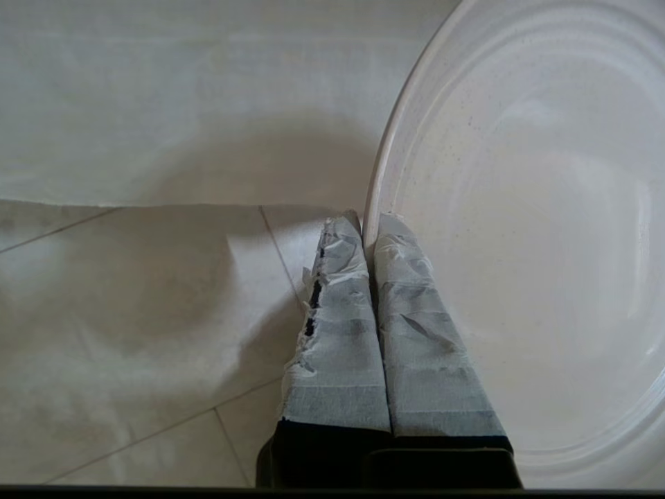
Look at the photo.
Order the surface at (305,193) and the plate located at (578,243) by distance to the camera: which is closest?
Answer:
the plate located at (578,243)
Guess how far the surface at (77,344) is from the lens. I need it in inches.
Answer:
25.2 inches
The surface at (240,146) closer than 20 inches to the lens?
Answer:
yes
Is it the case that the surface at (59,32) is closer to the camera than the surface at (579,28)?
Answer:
no
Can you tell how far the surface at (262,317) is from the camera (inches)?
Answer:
27.4 inches
